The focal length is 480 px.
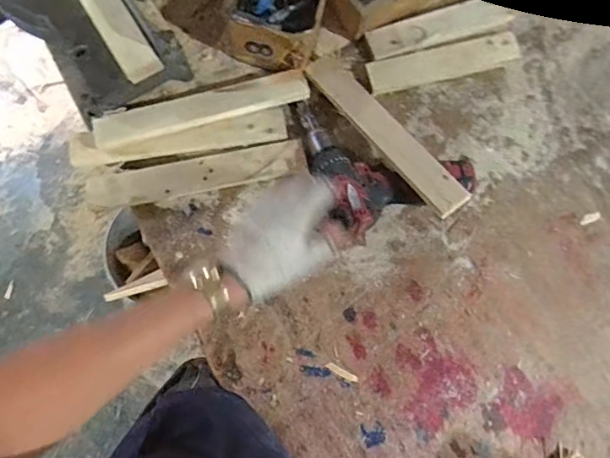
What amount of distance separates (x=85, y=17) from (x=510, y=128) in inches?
23.12

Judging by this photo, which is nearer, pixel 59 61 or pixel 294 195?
pixel 294 195

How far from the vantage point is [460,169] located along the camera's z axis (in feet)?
1.99

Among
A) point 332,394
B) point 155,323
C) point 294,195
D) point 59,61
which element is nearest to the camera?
point 155,323

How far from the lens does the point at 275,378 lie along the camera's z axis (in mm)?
597

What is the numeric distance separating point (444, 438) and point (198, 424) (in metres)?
0.31

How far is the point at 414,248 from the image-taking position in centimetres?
63.6

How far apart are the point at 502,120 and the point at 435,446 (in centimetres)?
44.4

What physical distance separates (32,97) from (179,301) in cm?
123.6

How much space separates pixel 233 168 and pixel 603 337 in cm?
52.7

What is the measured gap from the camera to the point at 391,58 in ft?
2.23

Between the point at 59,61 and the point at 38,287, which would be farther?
the point at 38,287

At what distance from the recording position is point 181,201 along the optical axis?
2.091ft

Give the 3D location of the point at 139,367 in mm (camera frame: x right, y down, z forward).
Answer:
(-140, 117, 407)

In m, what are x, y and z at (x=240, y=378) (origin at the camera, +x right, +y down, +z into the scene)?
(-0.080, 0.187, 0.596)

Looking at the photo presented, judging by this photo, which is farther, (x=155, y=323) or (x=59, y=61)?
(x=59, y=61)

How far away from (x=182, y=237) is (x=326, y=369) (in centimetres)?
25.3

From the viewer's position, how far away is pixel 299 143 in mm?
640

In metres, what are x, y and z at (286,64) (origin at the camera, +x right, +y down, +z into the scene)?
(-0.025, -0.225, 0.656)

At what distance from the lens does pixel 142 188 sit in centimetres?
63.4

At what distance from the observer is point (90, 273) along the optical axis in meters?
1.30

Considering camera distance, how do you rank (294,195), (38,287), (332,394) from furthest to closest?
(38,287)
(332,394)
(294,195)

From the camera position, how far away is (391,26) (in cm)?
68.2
